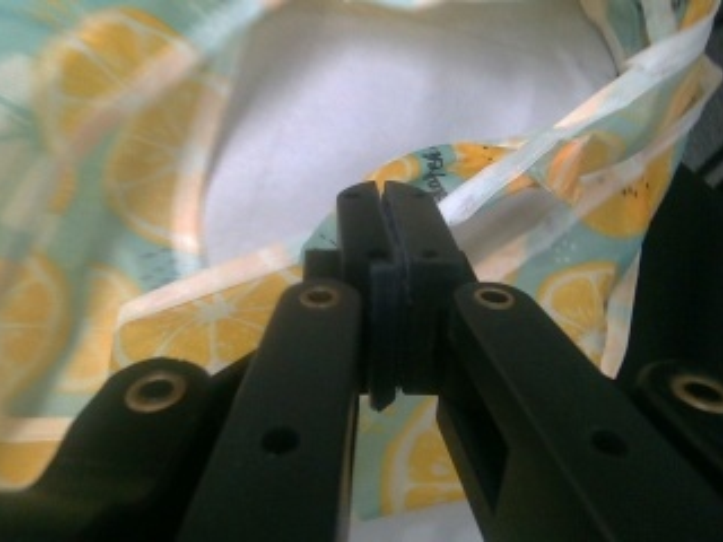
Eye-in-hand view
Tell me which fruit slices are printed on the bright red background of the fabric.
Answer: The fabric's background is pale teal rather than red, and the slices printed on it look like yellow-orange citrus.
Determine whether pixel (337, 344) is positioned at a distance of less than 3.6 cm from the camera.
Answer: No
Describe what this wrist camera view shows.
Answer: A black two-fingered gripper reaches up from the bottom of the view, with its fingertips together in the middle. Behind it is a fabric item, apparently a bag, printed with yellow-orange citrus slices on a pale teal background. It has pale edging and strap-like strips, and a plain whitish area shows in its opening.
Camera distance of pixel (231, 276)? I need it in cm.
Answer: 13.4 cm or so.
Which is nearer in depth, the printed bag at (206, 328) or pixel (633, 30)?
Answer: The printed bag at (206, 328) is closest.
